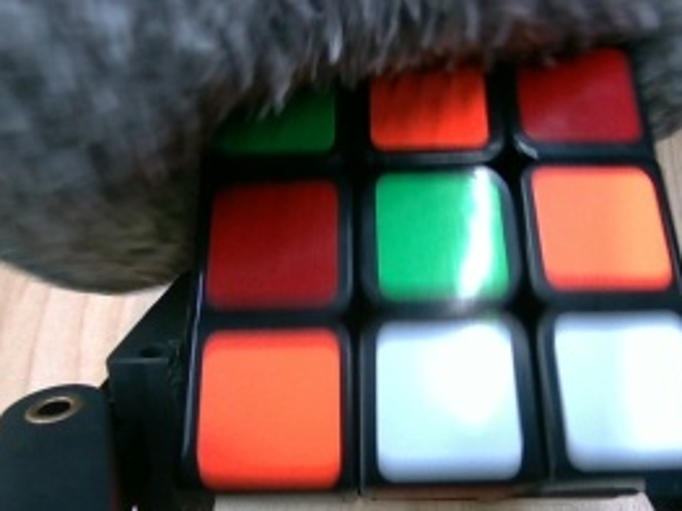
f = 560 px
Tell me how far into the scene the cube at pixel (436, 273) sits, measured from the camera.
7 cm

